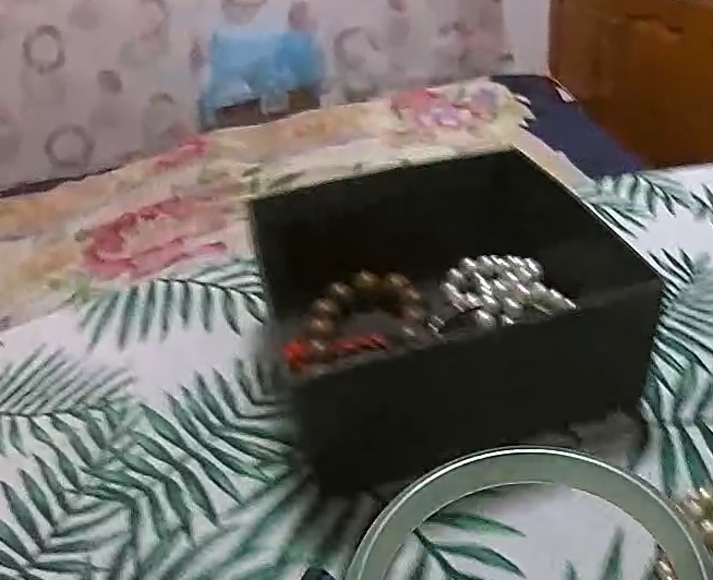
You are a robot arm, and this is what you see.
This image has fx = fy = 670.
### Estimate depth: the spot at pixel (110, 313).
about 34.2 centimeters

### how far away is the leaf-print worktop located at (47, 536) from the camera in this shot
about 22.5 centimeters

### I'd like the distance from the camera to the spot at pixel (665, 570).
about 17.3 centimeters

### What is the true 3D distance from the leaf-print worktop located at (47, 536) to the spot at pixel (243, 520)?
about 8.2 centimeters

